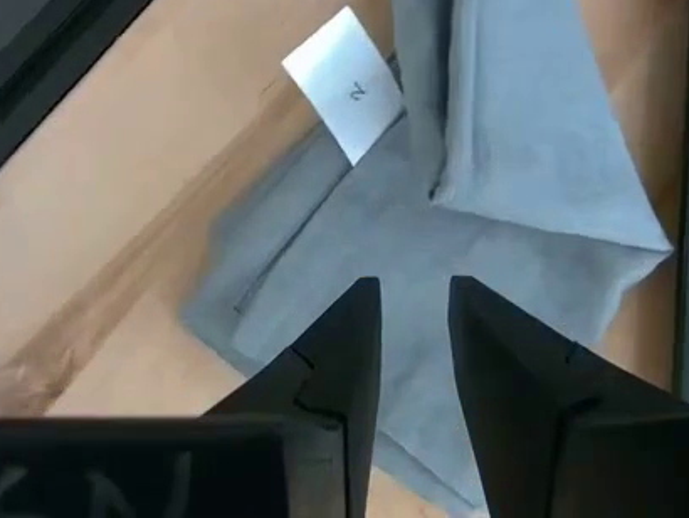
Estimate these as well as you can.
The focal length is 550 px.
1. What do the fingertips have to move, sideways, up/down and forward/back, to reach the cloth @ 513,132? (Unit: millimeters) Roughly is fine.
36 millimeters to the right, 16 millimeters up and 91 millimeters forward
